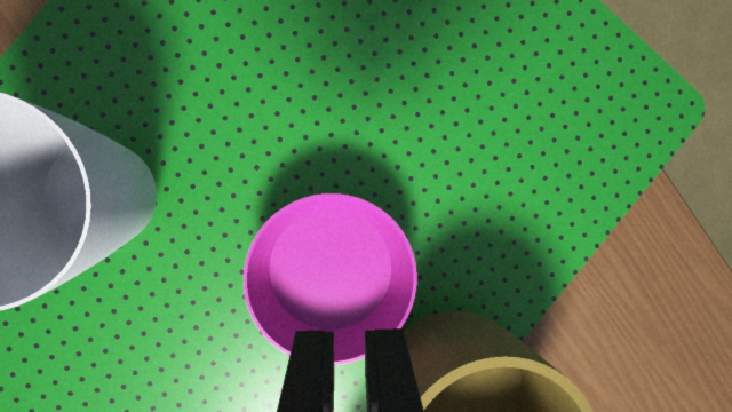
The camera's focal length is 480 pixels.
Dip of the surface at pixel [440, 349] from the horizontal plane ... 90 deg
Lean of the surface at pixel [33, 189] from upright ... 8 deg
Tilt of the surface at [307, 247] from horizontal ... 0 deg
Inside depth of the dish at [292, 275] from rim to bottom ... 27 mm
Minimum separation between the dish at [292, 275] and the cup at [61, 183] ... 48 mm
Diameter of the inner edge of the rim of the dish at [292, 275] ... 74 mm
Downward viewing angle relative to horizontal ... 85 deg
